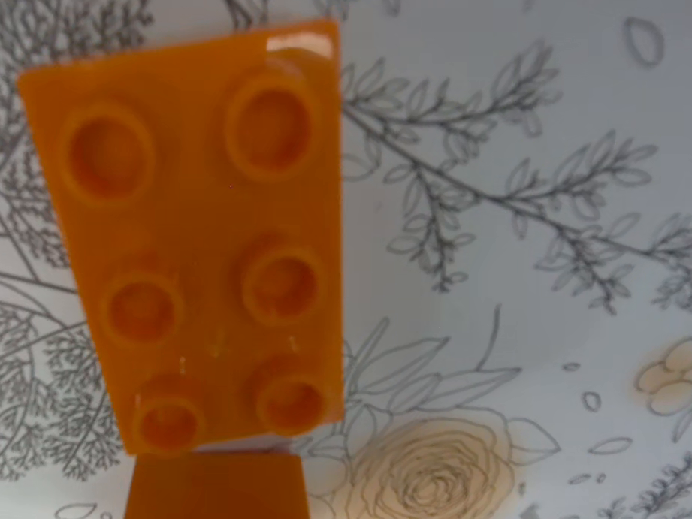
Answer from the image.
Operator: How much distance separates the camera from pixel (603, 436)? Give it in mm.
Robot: 119 millimetres
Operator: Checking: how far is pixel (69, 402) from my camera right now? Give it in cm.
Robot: 7.8 centimetres
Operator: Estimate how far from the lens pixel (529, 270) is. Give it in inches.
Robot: 3.8 inches
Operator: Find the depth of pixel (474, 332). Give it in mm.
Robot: 98 millimetres
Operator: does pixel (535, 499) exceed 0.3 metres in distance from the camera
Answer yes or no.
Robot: no
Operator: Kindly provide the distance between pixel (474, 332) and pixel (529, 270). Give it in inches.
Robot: 0.5 inches
